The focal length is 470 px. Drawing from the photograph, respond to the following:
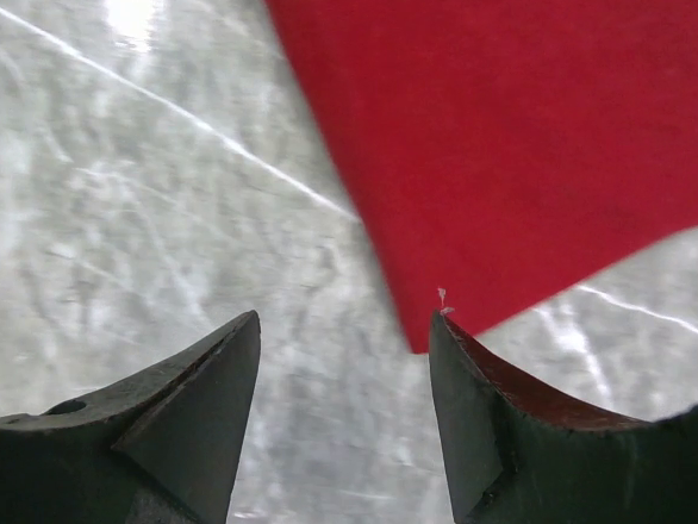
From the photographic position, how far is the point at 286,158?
0.20 meters

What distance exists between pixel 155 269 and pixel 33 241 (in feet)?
0.16

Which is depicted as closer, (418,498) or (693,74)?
(693,74)

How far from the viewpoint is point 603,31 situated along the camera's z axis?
0.609ft

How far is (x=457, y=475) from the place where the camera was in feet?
0.34

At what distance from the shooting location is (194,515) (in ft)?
0.30

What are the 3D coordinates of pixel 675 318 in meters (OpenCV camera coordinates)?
(0.172, 0.030, 0.241)

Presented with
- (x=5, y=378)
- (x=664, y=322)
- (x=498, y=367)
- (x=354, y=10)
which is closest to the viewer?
(x=498, y=367)

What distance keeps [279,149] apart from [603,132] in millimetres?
137

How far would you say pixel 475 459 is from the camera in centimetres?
8.7

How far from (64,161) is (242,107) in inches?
2.88

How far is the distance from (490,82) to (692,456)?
175mm

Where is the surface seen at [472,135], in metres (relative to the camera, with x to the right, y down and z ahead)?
(0.050, -0.052, 0.190)

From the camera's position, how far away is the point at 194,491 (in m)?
0.09

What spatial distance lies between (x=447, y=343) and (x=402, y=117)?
0.11 meters

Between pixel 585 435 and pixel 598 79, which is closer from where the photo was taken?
pixel 585 435

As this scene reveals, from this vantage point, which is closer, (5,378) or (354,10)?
(354,10)

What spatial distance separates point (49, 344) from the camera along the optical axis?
0.660 feet

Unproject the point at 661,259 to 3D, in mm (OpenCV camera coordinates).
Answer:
(158, -2, 232)

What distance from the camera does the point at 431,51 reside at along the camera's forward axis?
0.18 m

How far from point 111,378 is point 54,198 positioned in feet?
0.26

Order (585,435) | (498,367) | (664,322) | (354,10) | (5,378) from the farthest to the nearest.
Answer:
(664,322), (5,378), (354,10), (498,367), (585,435)

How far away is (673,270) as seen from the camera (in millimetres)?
234
